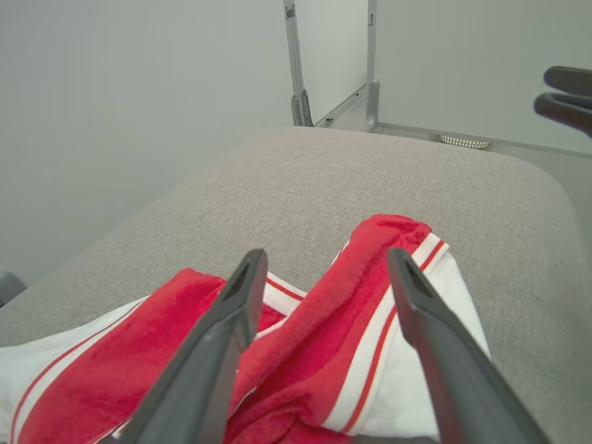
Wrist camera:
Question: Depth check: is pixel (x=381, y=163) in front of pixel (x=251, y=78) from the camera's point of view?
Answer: Yes.

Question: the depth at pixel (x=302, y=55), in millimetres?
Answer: Around 1092 millimeters.

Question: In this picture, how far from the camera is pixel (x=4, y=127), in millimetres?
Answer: It's 522 millimeters away.

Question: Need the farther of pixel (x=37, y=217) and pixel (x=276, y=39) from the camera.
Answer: pixel (x=276, y=39)

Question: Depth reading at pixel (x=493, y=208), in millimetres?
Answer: Approximately 353 millimeters.

